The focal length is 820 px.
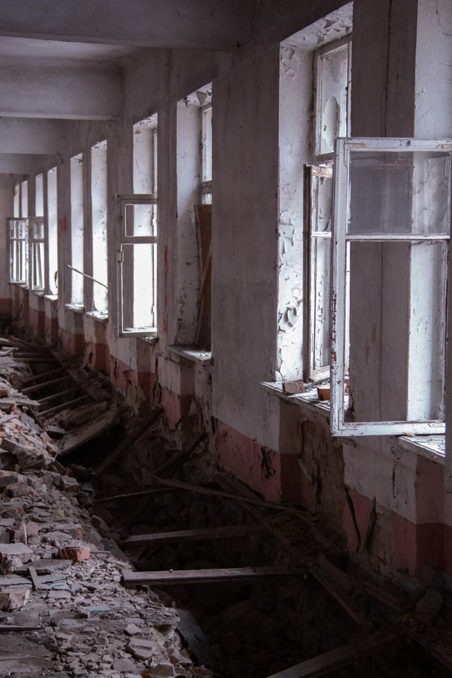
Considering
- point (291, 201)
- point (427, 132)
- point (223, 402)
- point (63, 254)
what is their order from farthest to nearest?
point (63, 254), point (223, 402), point (291, 201), point (427, 132)

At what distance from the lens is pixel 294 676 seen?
4265 millimetres

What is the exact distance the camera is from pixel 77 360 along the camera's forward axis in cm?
1365

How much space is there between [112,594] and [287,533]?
1289 millimetres

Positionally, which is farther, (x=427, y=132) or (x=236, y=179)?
(x=236, y=179)

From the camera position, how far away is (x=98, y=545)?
6149mm

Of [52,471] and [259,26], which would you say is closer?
[259,26]

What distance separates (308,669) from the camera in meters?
4.31

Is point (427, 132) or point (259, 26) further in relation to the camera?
point (259, 26)

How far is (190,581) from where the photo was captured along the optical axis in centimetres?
530

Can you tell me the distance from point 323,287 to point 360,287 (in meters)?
1.13

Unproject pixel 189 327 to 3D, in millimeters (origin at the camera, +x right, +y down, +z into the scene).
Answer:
(-380, -114, 8369)

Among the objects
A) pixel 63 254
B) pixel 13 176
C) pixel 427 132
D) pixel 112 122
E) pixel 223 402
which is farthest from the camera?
pixel 13 176

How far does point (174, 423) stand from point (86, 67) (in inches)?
186

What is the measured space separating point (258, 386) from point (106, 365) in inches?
252

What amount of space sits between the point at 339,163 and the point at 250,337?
2.49 m

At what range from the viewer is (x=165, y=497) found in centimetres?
780

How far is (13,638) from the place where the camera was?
4243 millimetres

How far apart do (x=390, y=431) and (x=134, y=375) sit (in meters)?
6.18

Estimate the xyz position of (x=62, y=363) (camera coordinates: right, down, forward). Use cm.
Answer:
(-277, 42, 1382)

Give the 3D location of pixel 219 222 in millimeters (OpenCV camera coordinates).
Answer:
(-56, -993, 6952)

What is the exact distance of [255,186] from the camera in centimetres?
613

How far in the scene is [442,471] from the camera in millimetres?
4163
